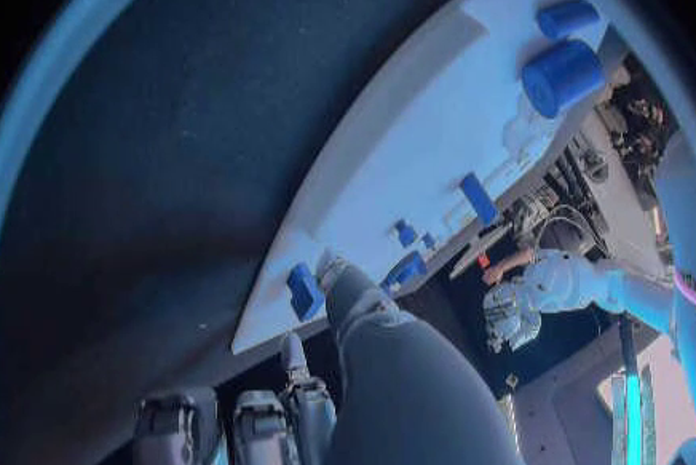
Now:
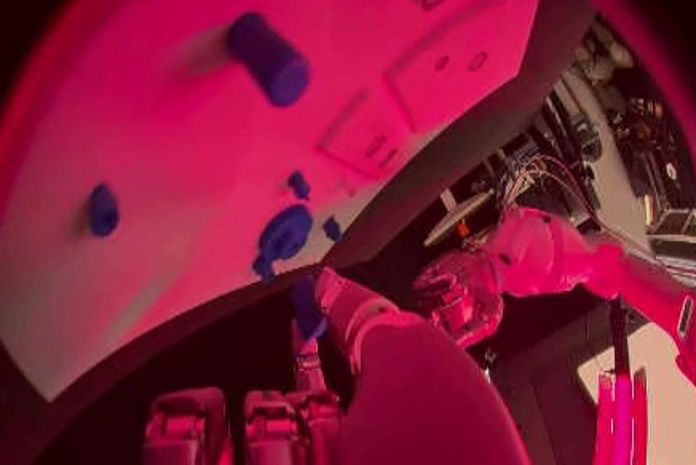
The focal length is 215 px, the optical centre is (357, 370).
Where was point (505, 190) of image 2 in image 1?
[522, 224]
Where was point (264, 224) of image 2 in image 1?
[399, 261]
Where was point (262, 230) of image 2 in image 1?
[395, 265]
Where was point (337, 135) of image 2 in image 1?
[454, 215]
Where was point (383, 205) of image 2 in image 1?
[444, 249]
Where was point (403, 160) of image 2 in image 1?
[468, 222]
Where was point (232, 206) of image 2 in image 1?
[400, 248]
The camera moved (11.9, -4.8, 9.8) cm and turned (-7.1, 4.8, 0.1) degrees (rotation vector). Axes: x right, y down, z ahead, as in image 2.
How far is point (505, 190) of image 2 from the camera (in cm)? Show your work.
In image 1: (522, 224)
Lens distortion: too large to triangulate
Estimated depth ~ 95.5 cm
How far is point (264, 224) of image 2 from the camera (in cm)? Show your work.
In image 1: (399, 261)
Lens distortion: too large to triangulate
Estimated depth ~ 16.7 cm
